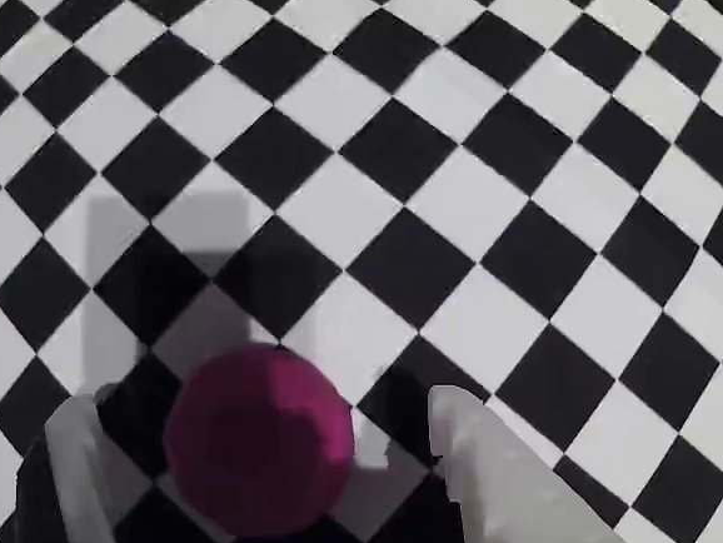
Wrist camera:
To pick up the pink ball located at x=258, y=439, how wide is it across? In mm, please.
32 mm
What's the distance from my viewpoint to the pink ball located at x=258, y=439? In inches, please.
The depth is 4.2 in.
